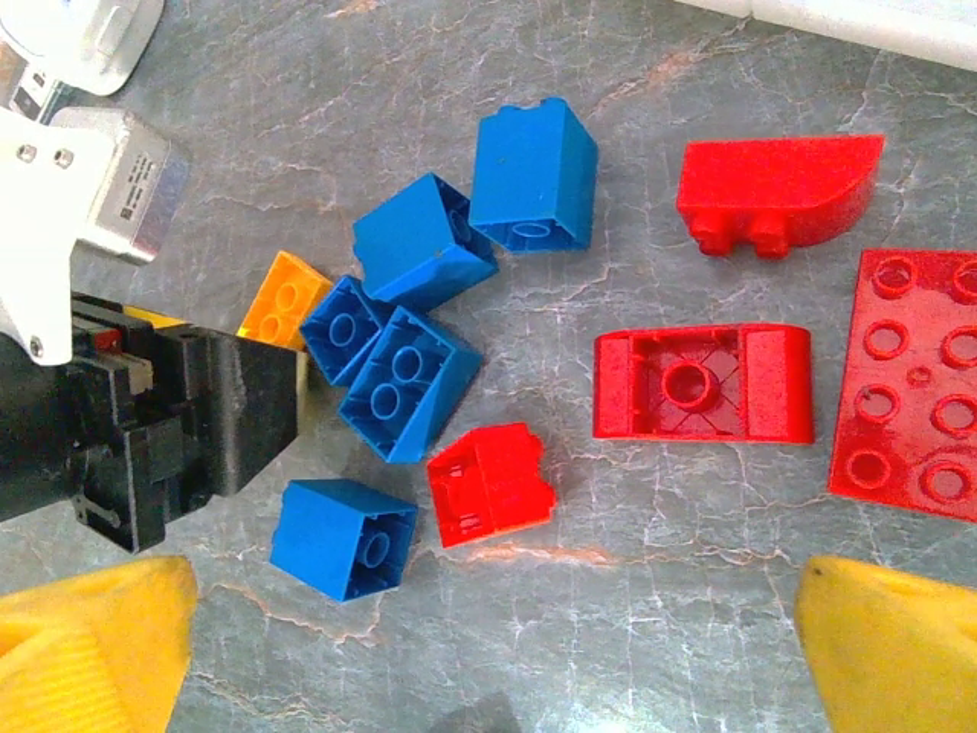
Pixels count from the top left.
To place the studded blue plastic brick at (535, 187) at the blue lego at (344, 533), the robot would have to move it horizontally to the left in the image.
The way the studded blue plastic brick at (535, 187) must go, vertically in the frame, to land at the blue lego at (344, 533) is down.
